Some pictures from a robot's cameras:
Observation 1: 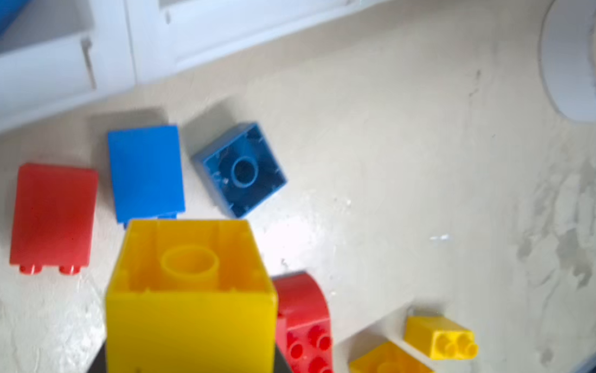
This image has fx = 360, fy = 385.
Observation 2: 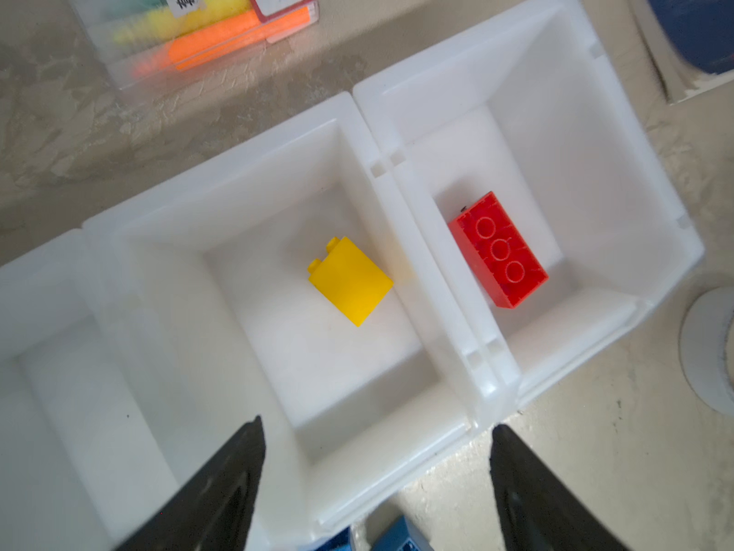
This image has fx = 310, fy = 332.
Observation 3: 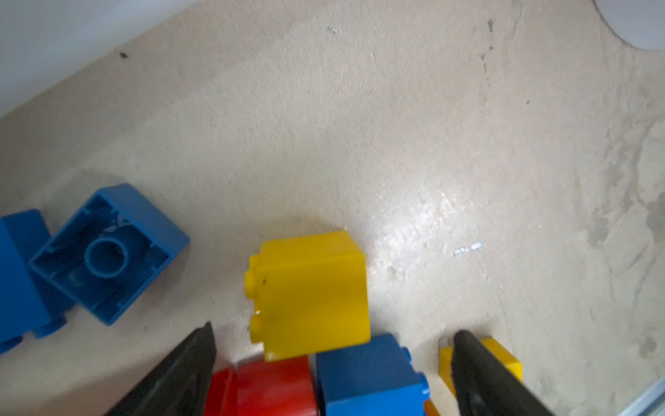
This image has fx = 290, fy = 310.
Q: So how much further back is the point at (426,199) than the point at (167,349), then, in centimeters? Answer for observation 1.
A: Approx. 18.9 cm.
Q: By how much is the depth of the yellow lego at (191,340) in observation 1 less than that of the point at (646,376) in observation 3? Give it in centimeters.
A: 11.6 cm.
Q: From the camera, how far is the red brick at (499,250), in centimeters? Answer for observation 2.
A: Approx. 19.6 cm.
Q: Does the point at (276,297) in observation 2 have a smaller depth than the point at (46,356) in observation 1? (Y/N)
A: N.
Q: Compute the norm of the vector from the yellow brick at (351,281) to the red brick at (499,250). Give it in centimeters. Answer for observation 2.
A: Approx. 9.8 cm.
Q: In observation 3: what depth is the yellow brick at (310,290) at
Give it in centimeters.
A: Approx. 10.7 cm.
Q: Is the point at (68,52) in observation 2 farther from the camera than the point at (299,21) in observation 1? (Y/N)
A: Y.
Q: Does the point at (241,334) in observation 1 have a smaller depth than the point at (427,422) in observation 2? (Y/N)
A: Y.
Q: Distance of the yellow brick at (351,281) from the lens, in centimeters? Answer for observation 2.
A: Approx. 17.6 cm.
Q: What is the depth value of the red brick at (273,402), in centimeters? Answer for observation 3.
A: Approx. 12.4 cm.
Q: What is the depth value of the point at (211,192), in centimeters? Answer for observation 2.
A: Approx. 13.2 cm.
